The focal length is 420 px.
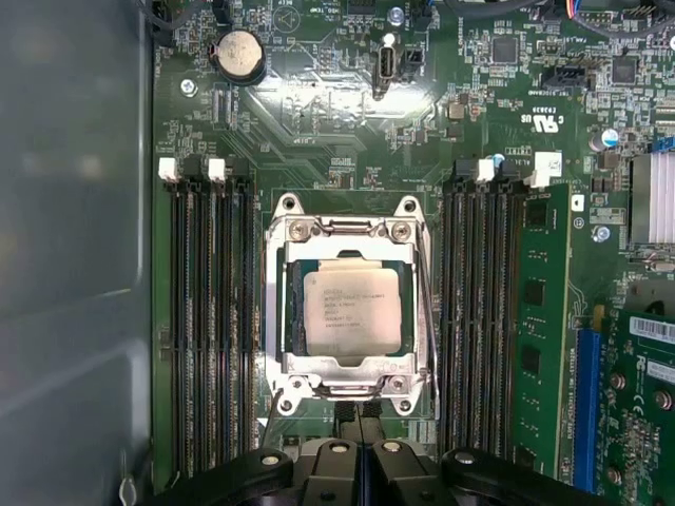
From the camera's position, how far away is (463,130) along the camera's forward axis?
0.195 m

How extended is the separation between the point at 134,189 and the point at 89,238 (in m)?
0.041

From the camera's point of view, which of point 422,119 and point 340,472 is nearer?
point 340,472

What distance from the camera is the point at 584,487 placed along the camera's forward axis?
194mm

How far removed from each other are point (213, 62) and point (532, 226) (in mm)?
158

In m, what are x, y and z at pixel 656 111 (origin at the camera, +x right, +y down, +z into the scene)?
(0.154, -0.070, 0.198)

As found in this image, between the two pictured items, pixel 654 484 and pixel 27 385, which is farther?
pixel 654 484

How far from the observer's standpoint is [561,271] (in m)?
0.166

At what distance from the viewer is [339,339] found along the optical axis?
18.8 centimetres

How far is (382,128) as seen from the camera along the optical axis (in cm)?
19.4

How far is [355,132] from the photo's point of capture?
193 millimetres

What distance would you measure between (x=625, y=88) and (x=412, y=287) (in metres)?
0.140

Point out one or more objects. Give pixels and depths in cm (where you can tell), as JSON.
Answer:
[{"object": "thin wire locking lever", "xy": [428, 316]}, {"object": "cpu cover", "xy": [348, 372], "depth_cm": 19.0}, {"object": "green motherboard", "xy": [317, 116], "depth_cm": 19.2}]

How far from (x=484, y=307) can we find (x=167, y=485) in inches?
6.62

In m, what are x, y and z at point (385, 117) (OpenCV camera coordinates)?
(0.023, -0.065, 0.194)

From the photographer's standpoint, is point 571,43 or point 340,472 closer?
point 340,472

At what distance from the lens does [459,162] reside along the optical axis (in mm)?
177

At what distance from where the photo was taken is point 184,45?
0.621 feet
